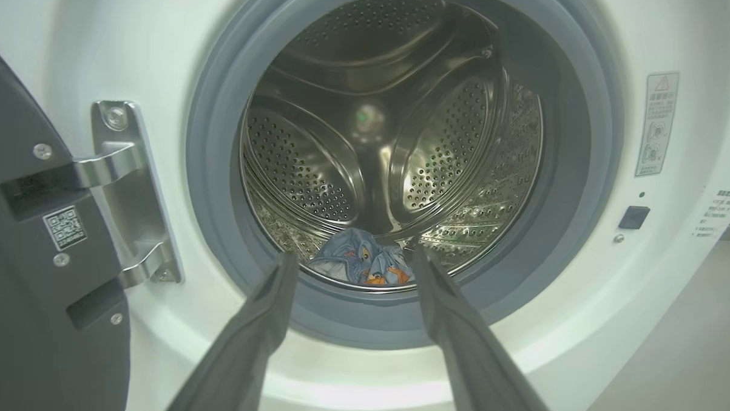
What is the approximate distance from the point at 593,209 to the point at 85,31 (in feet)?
1.160

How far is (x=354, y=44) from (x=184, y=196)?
341 mm

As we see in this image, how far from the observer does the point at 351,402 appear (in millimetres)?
322

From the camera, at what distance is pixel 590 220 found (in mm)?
248

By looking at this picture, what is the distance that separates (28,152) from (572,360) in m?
0.463

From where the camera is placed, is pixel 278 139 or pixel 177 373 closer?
pixel 177 373

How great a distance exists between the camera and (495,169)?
0.536 metres

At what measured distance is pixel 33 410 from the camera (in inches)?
5.36

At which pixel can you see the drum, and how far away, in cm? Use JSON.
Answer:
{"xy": [372, 170], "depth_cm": 55.5}

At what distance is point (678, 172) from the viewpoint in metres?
0.232

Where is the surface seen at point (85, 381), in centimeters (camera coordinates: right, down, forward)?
(-16.4, 10.3, 16.7)

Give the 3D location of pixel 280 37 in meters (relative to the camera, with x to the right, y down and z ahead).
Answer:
(-0.047, -0.091, 0.162)

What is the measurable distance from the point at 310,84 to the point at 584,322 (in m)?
0.454

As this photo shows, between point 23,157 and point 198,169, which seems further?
point 198,169

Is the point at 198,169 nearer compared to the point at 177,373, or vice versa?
the point at 198,169

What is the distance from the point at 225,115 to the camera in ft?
0.588

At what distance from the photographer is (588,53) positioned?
18.1cm

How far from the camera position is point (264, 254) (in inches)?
10.47
